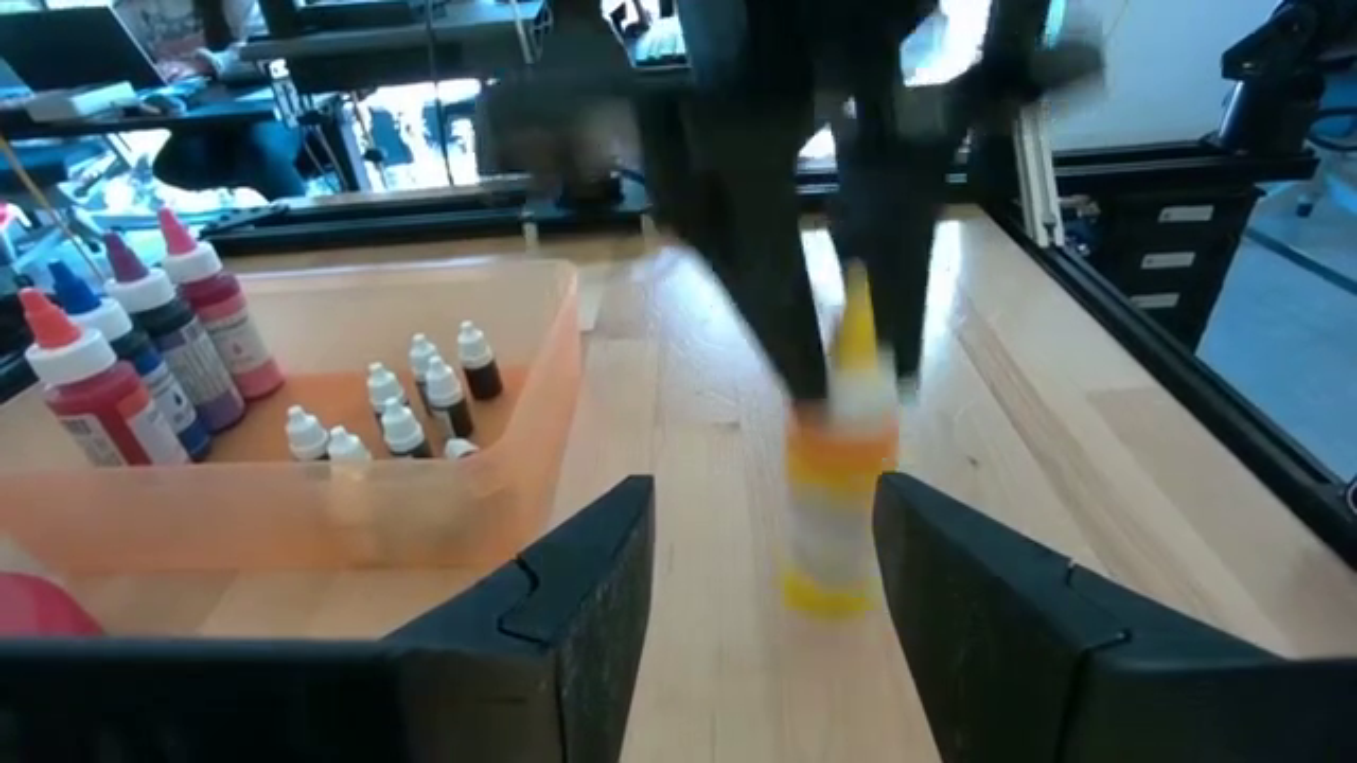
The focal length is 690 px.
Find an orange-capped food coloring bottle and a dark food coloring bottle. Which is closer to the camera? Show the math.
Orange-capped food coloring bottle: at (840, 448), depth ≈ 20.5 cm
Dark food coloring bottle: at (473, 348), depth ≈ 39.6 cm
Depths: 20.5 < 39.6
Closer: orange-capped food coloring bottle
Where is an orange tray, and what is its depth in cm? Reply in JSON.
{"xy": [238, 511], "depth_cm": 28.2}
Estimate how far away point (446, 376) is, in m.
0.37
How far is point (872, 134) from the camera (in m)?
0.20
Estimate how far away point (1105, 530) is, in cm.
30.1
